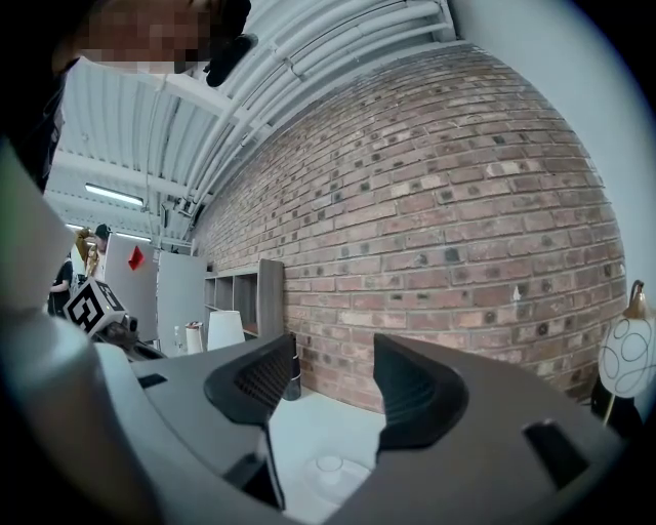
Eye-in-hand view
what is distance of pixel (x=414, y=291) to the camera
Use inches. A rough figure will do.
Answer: 16 inches
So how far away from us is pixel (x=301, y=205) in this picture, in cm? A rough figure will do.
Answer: 73 centimetres
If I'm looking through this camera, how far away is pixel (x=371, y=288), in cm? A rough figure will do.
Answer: 48 centimetres
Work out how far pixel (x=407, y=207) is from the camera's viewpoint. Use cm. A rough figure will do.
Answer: 45 centimetres
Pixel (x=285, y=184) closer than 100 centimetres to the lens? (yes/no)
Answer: yes
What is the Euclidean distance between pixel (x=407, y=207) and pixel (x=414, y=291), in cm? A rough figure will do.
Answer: 26 centimetres
